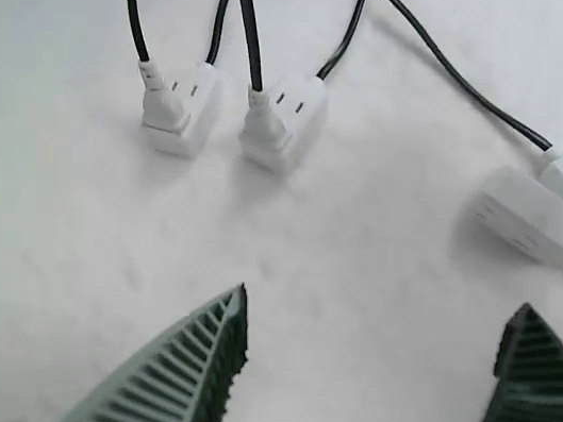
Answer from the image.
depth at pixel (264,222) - 258 millimeters.
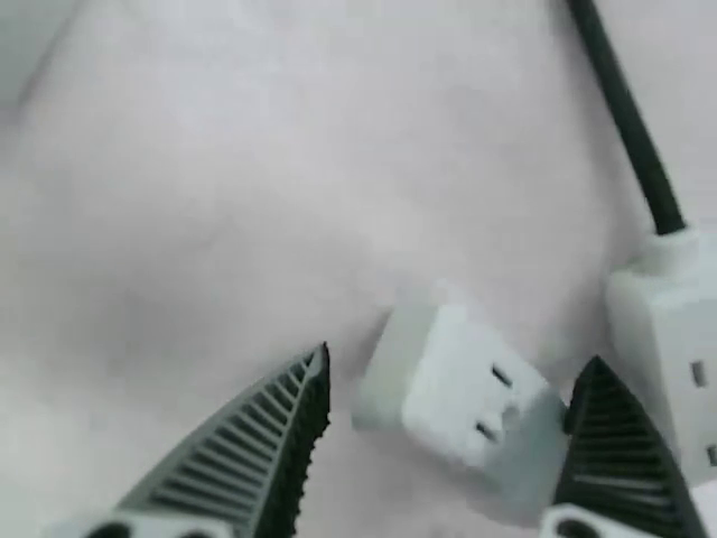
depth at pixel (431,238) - 119 millimeters.
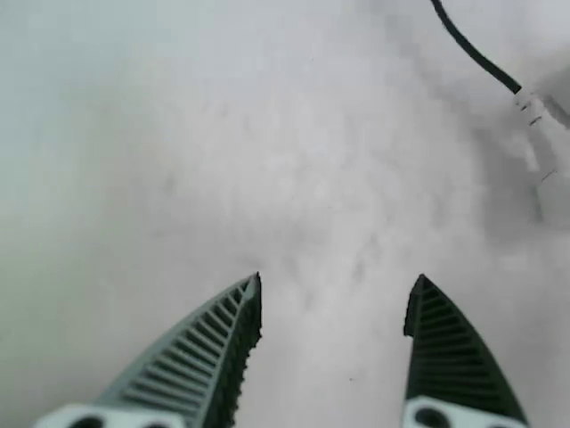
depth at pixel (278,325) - 173 millimeters.
